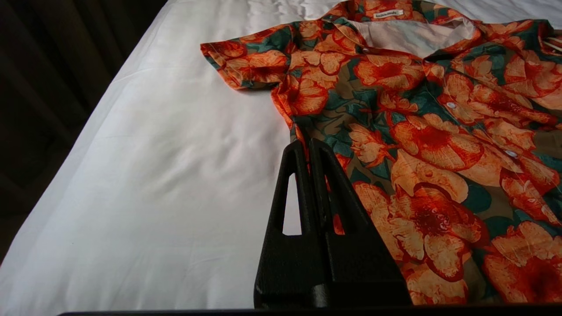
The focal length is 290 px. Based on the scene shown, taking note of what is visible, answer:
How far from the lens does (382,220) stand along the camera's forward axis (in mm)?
296

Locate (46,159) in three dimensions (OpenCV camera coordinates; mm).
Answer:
(-957, -19, 1150)

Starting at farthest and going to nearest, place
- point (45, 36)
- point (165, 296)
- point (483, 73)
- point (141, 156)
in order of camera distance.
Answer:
point (45, 36)
point (483, 73)
point (141, 156)
point (165, 296)

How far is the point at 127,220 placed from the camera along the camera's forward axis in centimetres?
28.5

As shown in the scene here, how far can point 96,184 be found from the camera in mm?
313

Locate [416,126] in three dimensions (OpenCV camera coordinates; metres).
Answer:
(0.178, -0.049, 0.378)

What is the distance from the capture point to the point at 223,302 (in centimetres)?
24.1

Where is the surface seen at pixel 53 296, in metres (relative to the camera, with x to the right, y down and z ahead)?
(-0.192, 0.112, 0.238)

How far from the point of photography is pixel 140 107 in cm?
39.9

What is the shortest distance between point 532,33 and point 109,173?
701mm

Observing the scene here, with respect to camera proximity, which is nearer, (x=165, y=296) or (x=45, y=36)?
(x=165, y=296)

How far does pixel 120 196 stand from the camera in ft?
0.993

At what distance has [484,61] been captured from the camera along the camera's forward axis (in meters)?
0.465

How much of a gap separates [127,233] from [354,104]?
0.314 m

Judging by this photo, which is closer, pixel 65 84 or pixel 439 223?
pixel 439 223

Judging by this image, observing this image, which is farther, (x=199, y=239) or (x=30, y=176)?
(x=30, y=176)

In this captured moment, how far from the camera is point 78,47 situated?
1.166 meters

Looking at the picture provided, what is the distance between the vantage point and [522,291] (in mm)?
265

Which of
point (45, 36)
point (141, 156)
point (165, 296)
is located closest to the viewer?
point (165, 296)

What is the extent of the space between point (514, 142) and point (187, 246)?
425 millimetres

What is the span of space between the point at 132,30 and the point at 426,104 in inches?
67.25

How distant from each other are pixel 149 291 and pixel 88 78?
1.421 meters

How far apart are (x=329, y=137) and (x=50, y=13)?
1.240m
